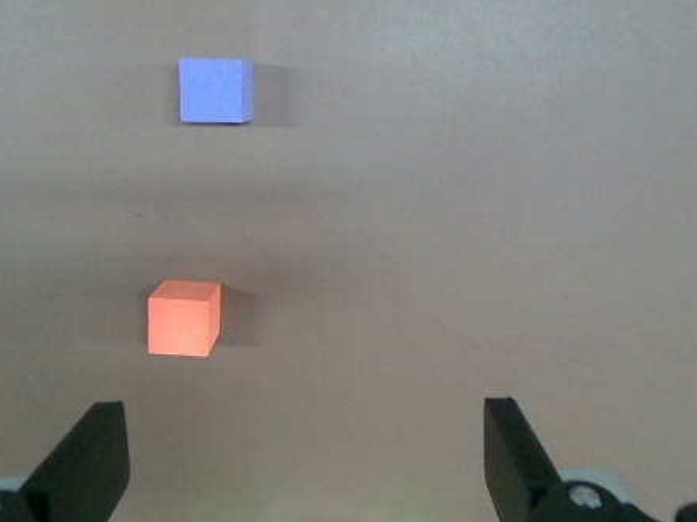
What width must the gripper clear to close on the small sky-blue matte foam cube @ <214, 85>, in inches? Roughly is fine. 3 inches.
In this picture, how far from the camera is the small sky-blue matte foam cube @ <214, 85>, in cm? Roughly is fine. 58 centimetres.
